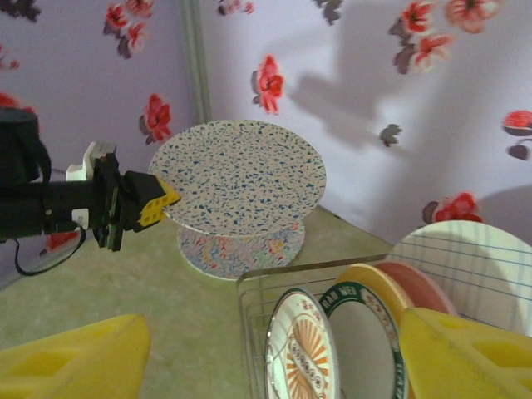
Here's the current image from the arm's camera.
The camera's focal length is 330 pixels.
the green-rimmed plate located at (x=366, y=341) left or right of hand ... Right.
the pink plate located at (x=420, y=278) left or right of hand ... Right.
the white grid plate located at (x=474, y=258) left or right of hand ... Right.
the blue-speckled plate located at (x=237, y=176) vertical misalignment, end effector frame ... 9.3 cm down.
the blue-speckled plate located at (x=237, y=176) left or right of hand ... Left.
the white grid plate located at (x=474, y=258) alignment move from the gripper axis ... 23.1 cm right, 13.9 cm down.
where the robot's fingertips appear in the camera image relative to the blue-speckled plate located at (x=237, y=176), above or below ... Below.
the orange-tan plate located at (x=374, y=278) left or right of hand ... Right.
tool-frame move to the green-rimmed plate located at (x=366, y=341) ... 10.9 cm right, 22.6 cm down, 19.5 cm forward.
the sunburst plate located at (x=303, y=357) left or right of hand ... Right.
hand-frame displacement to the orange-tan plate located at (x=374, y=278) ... 11.5 cm right, 15.6 cm down, 21.8 cm forward.
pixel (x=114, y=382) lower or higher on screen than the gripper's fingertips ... Lower.
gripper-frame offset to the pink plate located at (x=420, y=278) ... 15.7 cm right, 14.3 cm down, 20.2 cm forward.
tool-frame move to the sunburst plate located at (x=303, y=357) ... 3.9 cm right, 24.5 cm down, 18.9 cm forward.
